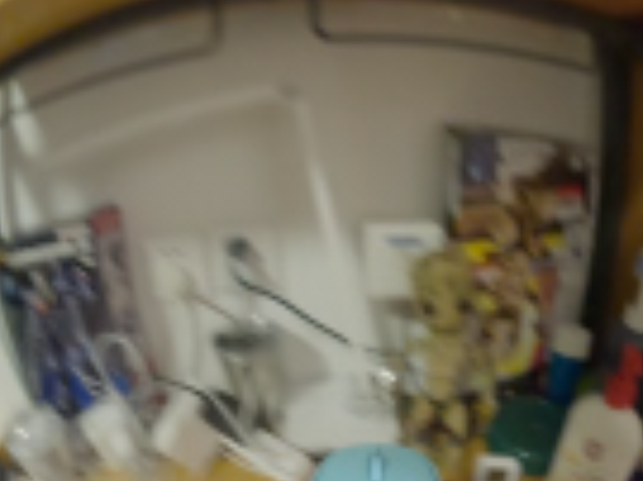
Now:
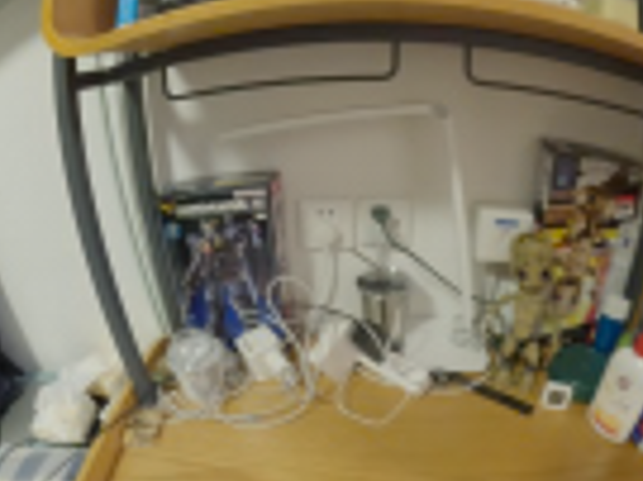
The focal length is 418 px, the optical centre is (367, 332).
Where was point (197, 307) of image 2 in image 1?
[45, 376]
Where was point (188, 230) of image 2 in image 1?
[20, 284]
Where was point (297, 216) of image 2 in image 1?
[143, 261]
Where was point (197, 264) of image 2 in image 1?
[34, 324]
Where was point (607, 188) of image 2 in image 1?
[541, 179]
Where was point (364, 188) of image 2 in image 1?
[215, 217]
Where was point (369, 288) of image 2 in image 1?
[228, 347]
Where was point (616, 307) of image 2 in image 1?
[572, 341]
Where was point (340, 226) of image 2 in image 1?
[191, 269]
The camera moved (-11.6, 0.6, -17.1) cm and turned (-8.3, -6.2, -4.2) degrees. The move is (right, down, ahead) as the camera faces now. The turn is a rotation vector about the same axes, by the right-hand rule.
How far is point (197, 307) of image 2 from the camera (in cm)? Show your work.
In image 1: (45, 376)
Lens distortion: too large to triangulate
Estimated depth ≈ 68.1 cm
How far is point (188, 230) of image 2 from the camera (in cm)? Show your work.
In image 1: (20, 284)
Lens distortion: too large to triangulate
Estimated depth ≈ 59.5 cm
